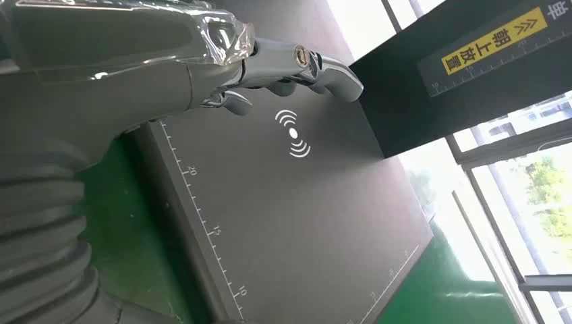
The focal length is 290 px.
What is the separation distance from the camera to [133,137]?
20.3 centimetres

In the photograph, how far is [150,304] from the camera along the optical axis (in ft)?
0.636

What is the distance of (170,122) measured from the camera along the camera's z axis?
0.210m

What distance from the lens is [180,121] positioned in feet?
0.706
